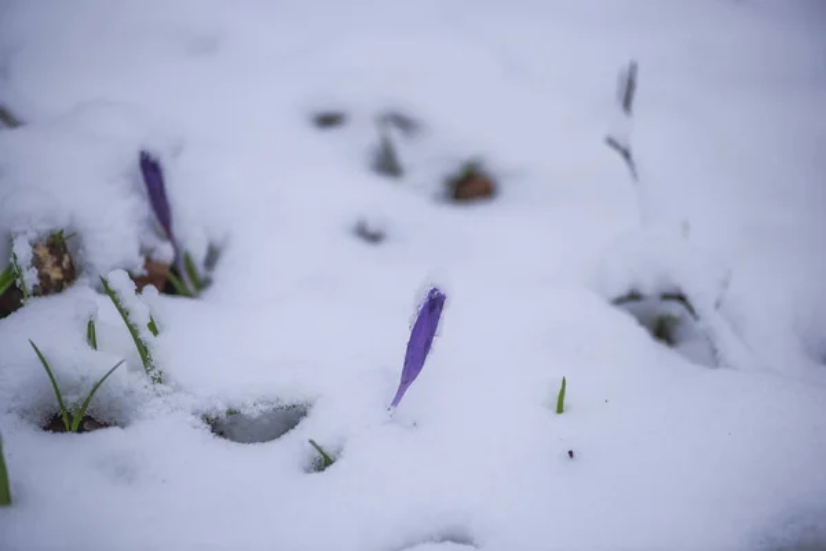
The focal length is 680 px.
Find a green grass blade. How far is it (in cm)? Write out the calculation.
Pixel: (135, 335)
Endpoints: (102, 276), (160, 383)
Size in the image = sqrt((160 - 102)^2 + (383 - 276)^2) = 122 px
True size ≈ 4.3 cm
Distance from the camera = focal length * true size / size in the image = 680 * 4.3 / 122 = 24.0 cm
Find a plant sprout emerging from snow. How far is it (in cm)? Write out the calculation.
Pixel: (164, 219)
Endpoints: (143, 152), (192, 295)
Size in the image = sqrt((192 - 143)^2 + (295 - 152)^2) = 151 px
True size ≈ 6.5 cm
Distance from the camera = focal length * true size / size in the image = 680 * 6.5 / 151 = 29.3 cm
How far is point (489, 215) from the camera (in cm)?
36.8
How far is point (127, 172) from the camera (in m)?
0.307
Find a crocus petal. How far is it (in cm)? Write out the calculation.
Pixel: (420, 340)
Endpoints: (395, 407), (438, 289)
Size in the image = sqrt((438 - 395)^2 + (407 - 289)^2) = 126 px
True size ≈ 4.1 cm
Distance from the camera = focal length * true size / size in the image = 680 * 4.1 / 126 = 22.1 cm
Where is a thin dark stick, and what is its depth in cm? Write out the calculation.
Pixel: (628, 87)
Endpoints: (625, 113), (632, 59)
Size in the image = sqrt((632 - 625)^2 + (113 - 59)^2) = 54 px
True size ≈ 2.7 cm
Distance from the camera = focal length * true size / size in the image = 680 * 2.7 / 54 = 34.0 cm
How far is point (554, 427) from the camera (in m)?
0.241
